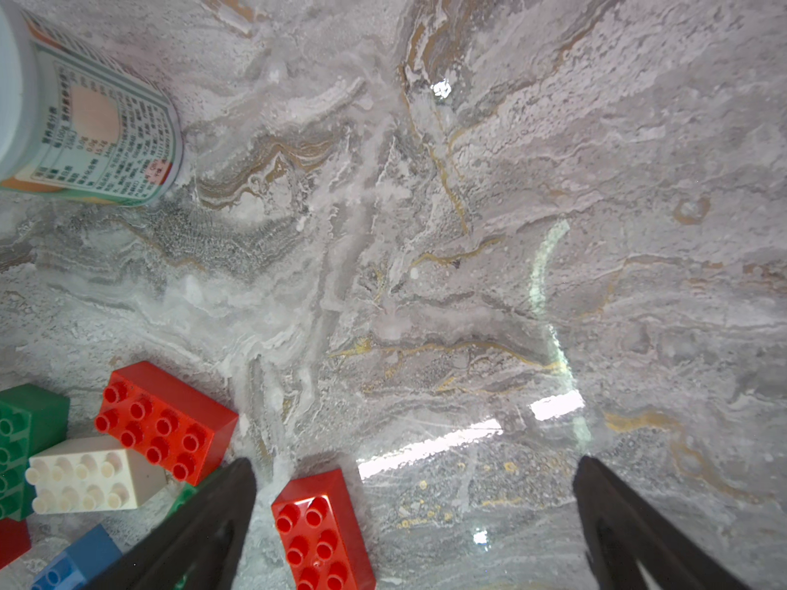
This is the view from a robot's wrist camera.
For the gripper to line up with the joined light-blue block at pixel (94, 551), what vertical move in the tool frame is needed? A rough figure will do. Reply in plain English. 13 centimetres down relative to the gripper axis.
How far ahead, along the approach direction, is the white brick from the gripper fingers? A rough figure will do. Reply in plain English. Around 5 centimetres forward.
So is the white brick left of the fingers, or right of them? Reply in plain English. Left.
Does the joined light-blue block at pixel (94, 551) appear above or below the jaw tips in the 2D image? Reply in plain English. In the 2D image, the joined light-blue block at pixel (94, 551) is below the jaw tips.
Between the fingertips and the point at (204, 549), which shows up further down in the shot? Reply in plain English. In the shot, the point at (204, 549) appears further down.
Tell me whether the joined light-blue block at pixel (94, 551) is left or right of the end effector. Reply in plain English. It's left for the joined light-blue block at pixel (94, 551).
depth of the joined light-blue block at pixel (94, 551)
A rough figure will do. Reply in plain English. The camera is 20 centimetres from the joined light-blue block at pixel (94, 551).
